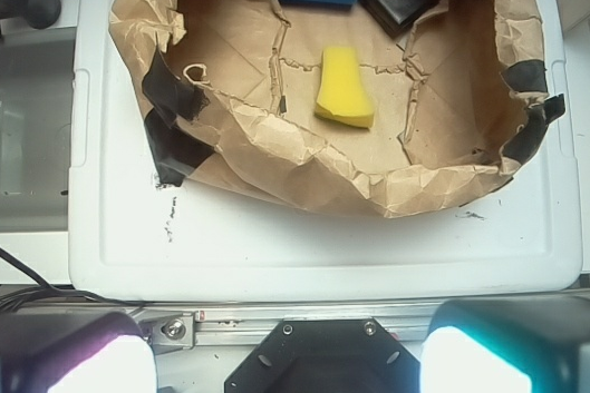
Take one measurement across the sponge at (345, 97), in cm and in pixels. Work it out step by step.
Real size ~ 6.0 cm
Opposite edges: (342, 124), (353, 49)
Size in pixels = sqrt((353 - 342)**2 + (124 - 49)**2) = 76 px
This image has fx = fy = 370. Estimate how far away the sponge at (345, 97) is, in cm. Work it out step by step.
Distance from the camera = focal length * real size / size in pixels = 370 * 6.0 / 76 = 29.2 cm
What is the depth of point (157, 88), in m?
0.18
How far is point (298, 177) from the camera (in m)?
0.19
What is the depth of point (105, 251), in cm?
29.1
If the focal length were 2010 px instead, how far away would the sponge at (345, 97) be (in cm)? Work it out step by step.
Distance from the camera = focal length * real size / size in pixels = 2010 * 6.0 / 76 = 158.7 cm
